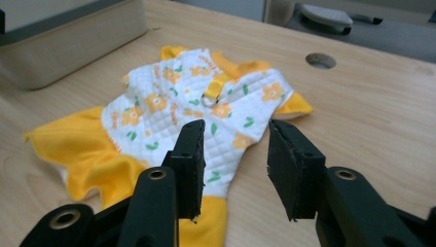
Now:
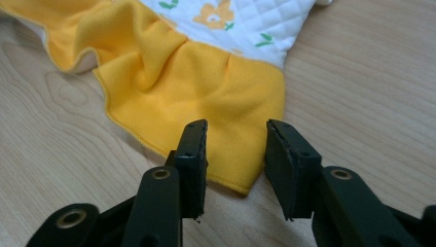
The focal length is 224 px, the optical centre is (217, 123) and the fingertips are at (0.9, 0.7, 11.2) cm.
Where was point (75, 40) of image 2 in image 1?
[86, 179]
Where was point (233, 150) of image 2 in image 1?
out of view
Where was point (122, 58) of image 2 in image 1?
[119, 195]
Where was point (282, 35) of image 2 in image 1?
[225, 172]
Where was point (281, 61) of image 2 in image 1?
[225, 191]
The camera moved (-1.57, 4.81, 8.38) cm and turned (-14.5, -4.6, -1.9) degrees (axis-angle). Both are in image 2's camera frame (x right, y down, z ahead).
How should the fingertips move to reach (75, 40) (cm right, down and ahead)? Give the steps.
In image 1: (86, 179)
Lens distortion: small
Corrected for the turn = (86, 179) rotated by (14.5, 4.6, 1.9) degrees = (111, 116)
Disparity in y = 116 - 40 = 76 px
Pixels from centre = 116 - 123 = -7 px
Depth = (focal length × move down - pixels from centre × move ahead) / disparity = (224 × 4.81 - (-7) × 8.38) / 76 = (1077.44 - (-58.66)) / 76 = 1136.1 / 76 = 14.9 cm
Right of the camera = (x - centre x) × depth / focal length = (75 - 217) × 14.9 / 224 = -9.4 cm
Down from the camera = (y - centre y) × depth / focal length = (40 - 123) × 14.9 / 224 = -5.5 cm
Offset = (right, down, depth) - fingertips = (-9.4, -5.5, 14.9) - (0.9, 0.7, 11.2) = (-10.3, -6.2, 3.7) cm
Between the fingers? no
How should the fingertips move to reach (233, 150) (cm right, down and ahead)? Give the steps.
In image 1: out of view, so can't triangulate
Estimated depth ≈ 9.5 cm
Right of the camera = (x - centre x) × depth / focal length = (233 - 217) × 9.5 / 224 = 0.7 cm
Down from the camera = (y - centre y) × depth / focal length = (150 - 123) × 9.5 / 224 = 1.1 cm
Offset = (right, down, depth) - fingertips = (0.7, 1.1, 9.5) - (0.9, 0.7, 11.2) = (-0.2, 0.4, -1.7) cm
Between the fingers? yes
